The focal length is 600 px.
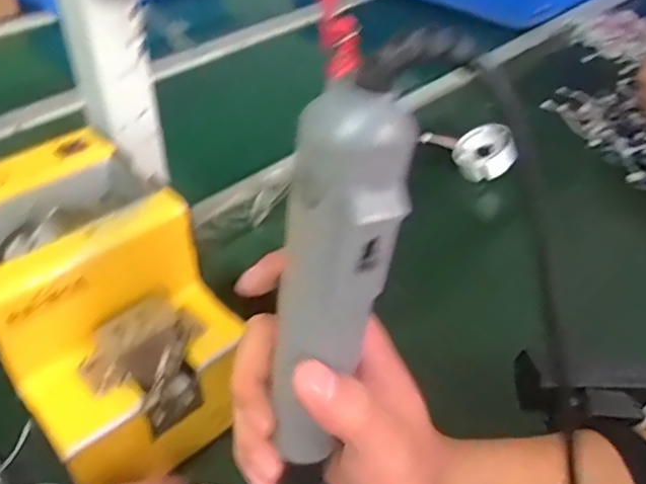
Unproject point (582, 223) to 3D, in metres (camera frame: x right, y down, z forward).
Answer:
(0.256, -0.019, 0.617)

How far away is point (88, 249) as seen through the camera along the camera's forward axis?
1.058 ft

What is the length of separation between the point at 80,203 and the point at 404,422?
25.1 centimetres

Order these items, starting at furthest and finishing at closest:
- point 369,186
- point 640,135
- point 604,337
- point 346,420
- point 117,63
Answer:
point 640,135 > point 604,337 > point 117,63 > point 346,420 > point 369,186

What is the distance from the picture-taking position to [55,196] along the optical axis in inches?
14.49

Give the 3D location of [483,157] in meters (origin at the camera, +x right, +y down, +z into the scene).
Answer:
(0.155, -0.083, 0.600)

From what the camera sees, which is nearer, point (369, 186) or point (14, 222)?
point (369, 186)

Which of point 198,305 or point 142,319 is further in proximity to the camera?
point 198,305

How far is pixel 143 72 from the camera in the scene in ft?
1.42

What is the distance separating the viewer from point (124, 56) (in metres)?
0.42

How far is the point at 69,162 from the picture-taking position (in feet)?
1.24

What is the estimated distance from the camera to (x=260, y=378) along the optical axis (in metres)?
0.25

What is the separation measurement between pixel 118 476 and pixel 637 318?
0.49m

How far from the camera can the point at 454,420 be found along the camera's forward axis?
0.61 meters

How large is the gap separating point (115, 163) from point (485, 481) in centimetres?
28.9

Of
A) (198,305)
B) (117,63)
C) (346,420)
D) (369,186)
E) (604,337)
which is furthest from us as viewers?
(604,337)

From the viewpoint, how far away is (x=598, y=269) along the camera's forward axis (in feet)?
2.00

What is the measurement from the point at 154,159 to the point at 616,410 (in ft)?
1.17

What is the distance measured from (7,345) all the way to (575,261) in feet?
1.71

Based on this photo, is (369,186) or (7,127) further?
(7,127)

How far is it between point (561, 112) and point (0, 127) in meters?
0.68

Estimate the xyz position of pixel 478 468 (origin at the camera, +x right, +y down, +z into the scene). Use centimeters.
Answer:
(6.8, 10.0, 27.0)

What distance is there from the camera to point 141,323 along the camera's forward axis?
0.33 meters
